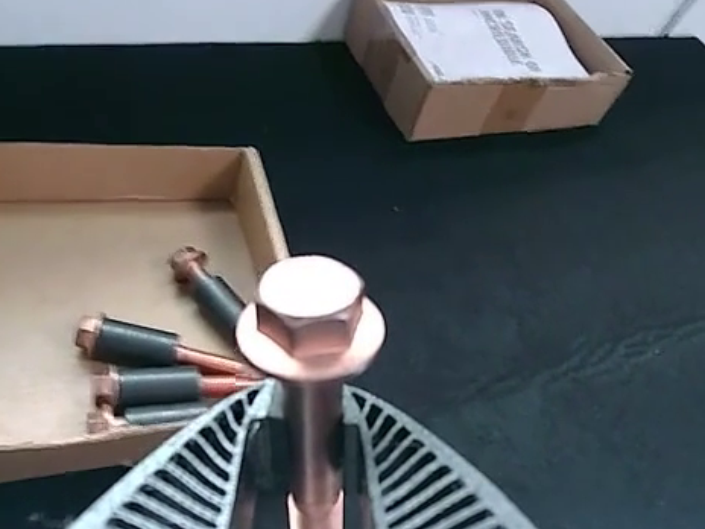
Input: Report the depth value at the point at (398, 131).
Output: 58.5 cm
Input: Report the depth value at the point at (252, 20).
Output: 60.1 cm
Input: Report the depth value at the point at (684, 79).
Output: 81.1 cm
